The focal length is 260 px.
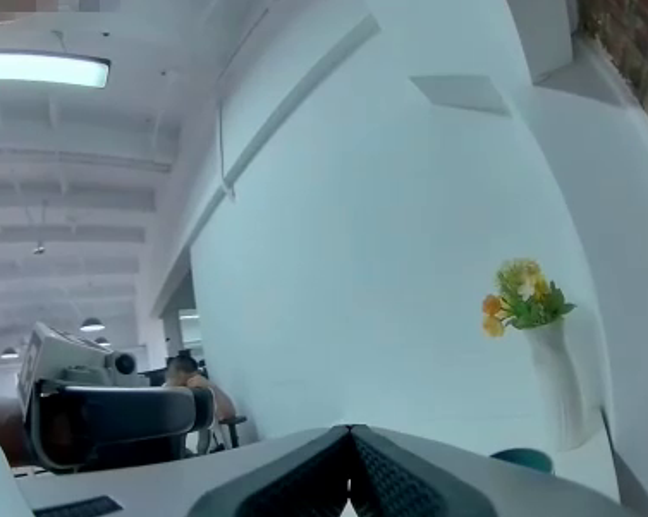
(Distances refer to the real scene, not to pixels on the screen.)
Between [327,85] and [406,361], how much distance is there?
1098mm

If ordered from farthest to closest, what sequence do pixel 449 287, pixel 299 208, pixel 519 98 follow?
pixel 299 208, pixel 449 287, pixel 519 98

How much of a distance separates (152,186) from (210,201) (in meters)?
2.583

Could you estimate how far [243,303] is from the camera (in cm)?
143.9

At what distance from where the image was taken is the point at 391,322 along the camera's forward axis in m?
0.725

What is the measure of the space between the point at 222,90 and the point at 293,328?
185.0 centimetres

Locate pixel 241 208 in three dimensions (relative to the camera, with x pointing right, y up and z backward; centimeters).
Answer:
(-48.0, 29.3, -149.8)

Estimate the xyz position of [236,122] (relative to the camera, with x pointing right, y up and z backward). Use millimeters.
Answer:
(-551, 847, -1530)

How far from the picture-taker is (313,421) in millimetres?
970

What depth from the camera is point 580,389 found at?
277mm

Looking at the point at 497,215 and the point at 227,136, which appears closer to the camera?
the point at 497,215

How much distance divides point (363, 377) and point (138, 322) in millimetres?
5490

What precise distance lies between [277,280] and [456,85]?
3.228 feet

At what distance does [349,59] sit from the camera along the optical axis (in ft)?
3.006

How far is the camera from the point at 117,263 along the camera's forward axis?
4.139m

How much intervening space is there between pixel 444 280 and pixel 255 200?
107.9cm

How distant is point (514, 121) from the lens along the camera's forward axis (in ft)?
1.595

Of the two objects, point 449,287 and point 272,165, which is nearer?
point 449,287

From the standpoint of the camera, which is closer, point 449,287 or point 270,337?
point 449,287

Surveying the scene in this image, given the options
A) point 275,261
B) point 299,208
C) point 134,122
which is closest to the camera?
point 299,208

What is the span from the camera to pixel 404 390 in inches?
26.49

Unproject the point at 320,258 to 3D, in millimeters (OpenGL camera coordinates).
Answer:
(-13, 0, -968)

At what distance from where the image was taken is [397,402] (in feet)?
2.250
